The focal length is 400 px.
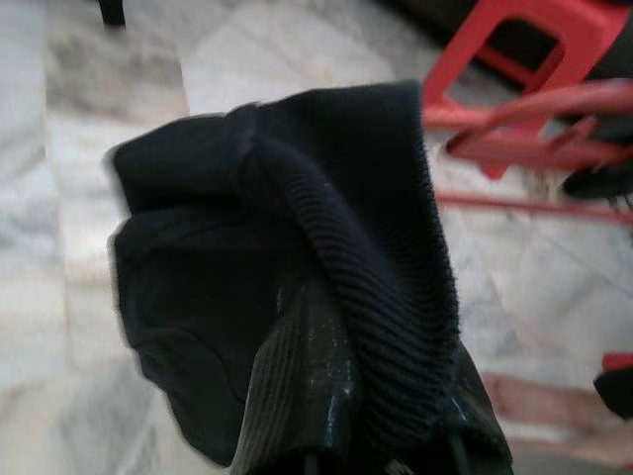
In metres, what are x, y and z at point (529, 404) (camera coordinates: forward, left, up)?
(0.826, -0.440, -0.352)

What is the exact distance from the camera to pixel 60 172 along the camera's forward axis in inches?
32.38

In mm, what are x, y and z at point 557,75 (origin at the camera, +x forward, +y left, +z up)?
(920, -554, 373)

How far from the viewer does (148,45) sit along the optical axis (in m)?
1.024

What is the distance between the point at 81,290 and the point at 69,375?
15.0 cm

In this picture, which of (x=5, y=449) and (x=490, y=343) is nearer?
(x=5, y=449)

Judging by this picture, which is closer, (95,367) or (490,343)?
(95,367)

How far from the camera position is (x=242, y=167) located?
100mm

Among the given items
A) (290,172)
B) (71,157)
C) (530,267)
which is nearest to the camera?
(290,172)

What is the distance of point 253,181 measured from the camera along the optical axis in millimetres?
97

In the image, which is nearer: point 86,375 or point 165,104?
point 86,375

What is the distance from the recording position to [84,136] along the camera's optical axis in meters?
0.867

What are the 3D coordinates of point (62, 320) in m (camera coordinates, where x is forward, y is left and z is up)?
(0.702, 0.455, -0.149)

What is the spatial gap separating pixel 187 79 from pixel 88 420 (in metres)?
0.782

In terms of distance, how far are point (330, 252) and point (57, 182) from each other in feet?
3.039

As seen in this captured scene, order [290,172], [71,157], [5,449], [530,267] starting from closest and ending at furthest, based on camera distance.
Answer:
[290,172] → [5,449] → [71,157] → [530,267]

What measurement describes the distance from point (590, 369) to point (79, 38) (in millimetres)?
1467

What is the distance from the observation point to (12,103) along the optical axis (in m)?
0.862

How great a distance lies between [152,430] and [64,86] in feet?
2.543

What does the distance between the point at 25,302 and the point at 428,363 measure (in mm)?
842

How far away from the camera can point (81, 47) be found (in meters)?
0.967

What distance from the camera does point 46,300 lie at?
71.0 cm

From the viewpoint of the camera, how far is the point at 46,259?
2.429 ft
